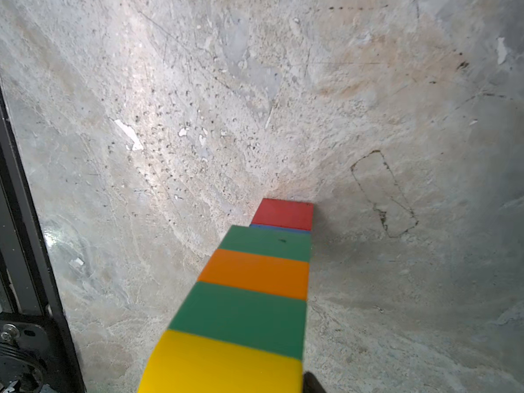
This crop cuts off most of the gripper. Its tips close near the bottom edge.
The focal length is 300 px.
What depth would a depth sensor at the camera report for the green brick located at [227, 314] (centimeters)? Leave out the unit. 7.6
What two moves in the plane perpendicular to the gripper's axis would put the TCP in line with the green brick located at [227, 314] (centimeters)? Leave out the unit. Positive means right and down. (+0.0, -3.4)
